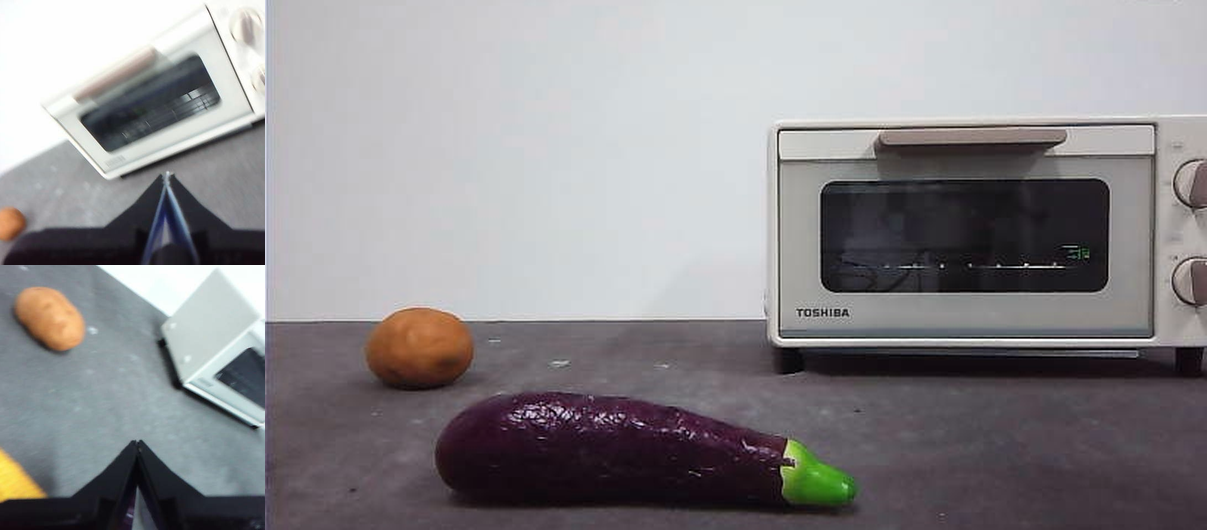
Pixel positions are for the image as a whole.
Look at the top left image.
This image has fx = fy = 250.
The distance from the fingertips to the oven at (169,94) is 25.8 cm.
